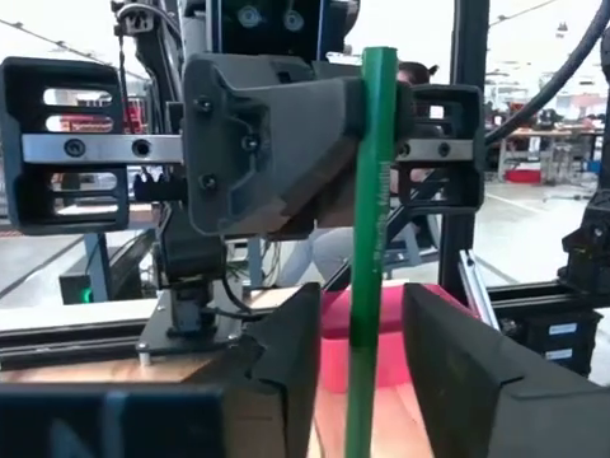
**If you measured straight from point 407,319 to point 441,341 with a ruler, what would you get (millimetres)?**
20 mm

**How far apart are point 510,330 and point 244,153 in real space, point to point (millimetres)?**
585 mm

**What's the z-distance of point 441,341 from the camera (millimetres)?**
74 mm

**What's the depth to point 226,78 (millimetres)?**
133 mm

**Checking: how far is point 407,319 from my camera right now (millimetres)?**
95 mm

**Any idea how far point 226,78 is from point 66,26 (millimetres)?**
5398 mm

